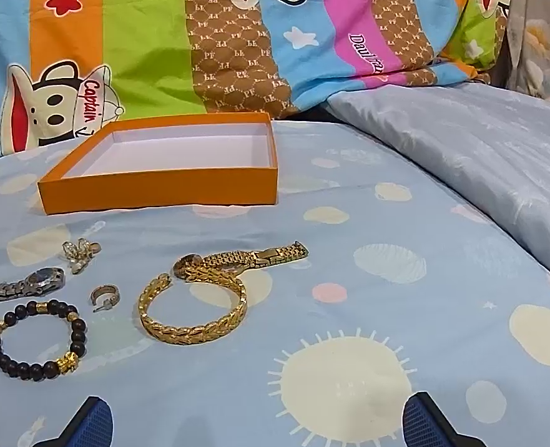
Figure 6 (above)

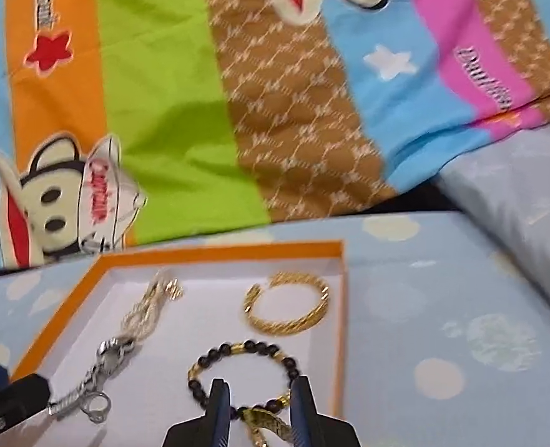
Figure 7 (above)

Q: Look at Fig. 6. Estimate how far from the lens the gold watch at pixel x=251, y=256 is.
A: 24.2 cm
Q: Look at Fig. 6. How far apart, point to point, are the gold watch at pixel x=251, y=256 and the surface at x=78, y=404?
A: 13.6 cm
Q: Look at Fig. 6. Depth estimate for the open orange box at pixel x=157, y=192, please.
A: 30.1 cm
